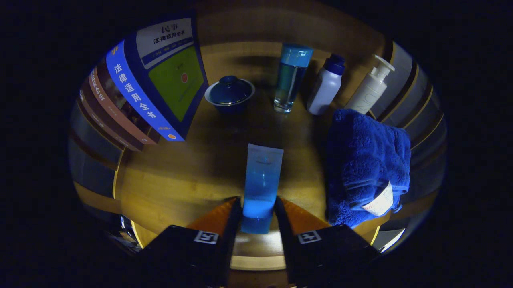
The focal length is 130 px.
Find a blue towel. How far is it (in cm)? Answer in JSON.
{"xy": [367, 149], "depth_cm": 9.8}
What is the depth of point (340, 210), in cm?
10.9
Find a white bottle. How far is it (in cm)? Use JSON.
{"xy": [328, 83], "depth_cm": 14.0}
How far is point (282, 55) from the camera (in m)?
0.104
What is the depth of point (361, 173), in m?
0.093
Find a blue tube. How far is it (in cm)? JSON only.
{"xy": [257, 209], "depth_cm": 11.9}
